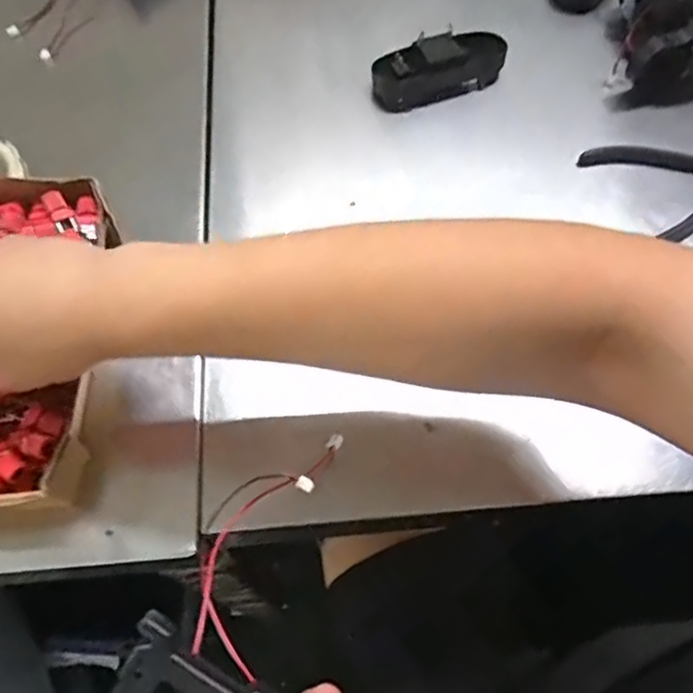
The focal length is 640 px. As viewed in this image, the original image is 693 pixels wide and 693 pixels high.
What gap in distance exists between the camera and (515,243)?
284 mm

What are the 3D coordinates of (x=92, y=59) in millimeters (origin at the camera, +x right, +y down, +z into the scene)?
(-239, -270, 600)

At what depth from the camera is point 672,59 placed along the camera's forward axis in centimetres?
52.4

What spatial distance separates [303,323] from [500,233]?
101 mm

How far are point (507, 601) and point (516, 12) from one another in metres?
0.528

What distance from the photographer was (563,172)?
1.827ft

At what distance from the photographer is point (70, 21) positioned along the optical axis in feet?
1.969

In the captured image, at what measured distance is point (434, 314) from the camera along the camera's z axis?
11.68 inches

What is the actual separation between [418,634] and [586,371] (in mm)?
267

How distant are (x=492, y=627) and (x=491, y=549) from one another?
0.170 feet

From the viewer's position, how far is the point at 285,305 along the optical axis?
0.307 m

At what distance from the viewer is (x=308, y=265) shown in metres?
0.302

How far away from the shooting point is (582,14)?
603mm

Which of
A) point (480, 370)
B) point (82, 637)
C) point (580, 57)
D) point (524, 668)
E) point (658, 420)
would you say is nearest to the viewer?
point (658, 420)

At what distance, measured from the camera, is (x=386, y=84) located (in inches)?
21.00

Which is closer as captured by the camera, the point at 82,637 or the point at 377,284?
the point at 377,284

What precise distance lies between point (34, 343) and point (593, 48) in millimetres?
536

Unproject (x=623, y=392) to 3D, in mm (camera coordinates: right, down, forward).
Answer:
(122, 20, 280)

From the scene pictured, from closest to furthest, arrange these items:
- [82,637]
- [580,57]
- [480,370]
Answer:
[480,370], [580,57], [82,637]

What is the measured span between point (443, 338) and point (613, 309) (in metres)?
0.076

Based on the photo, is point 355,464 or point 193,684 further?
point 355,464

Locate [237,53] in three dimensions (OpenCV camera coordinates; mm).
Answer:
(-96, -259, 565)

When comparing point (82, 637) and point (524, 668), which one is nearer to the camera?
point (524, 668)
